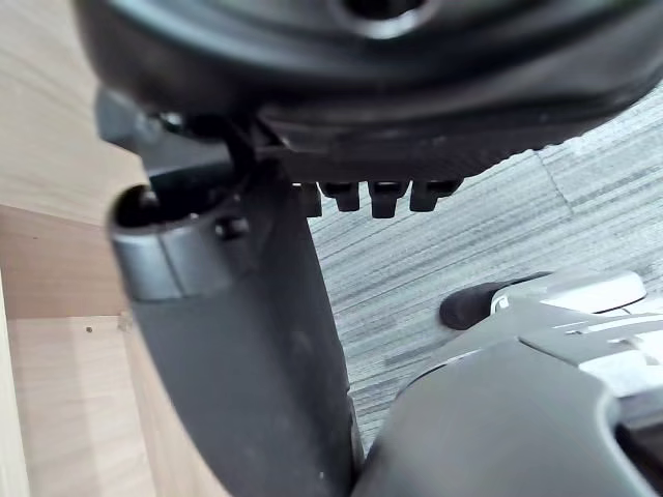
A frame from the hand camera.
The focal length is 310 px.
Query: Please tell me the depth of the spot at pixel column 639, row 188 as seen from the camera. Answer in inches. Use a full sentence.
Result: The z-distance from the camera to the spot at pixel column 639, row 188 is 19.5 in.
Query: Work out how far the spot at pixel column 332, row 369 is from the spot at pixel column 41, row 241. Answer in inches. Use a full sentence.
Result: Measured point to point, the spot at pixel column 332, row 369 and the spot at pixel column 41, row 241 are 19.0 in apart.
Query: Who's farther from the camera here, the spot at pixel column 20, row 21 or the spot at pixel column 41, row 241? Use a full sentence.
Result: As for the spot at pixel column 20, row 21 and the spot at pixel column 41, row 241, the farther away is the spot at pixel column 41, row 241.
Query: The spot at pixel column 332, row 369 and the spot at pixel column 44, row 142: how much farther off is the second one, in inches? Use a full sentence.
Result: Relative to the camera, the spot at pixel column 44, row 142 is deeper than the spot at pixel column 332, row 369 by 8.3 in.
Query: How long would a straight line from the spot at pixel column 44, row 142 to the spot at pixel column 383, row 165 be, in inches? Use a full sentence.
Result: A straight line from the spot at pixel column 44, row 142 to the spot at pixel column 383, row 165 would be 14.3 in long.
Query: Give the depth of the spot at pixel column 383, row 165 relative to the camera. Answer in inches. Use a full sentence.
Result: The scene depth at the spot at pixel column 383, row 165 is 2.6 in.
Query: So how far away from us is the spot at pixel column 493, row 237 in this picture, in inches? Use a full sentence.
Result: The spot at pixel column 493, row 237 is at a depth of 22.1 in.
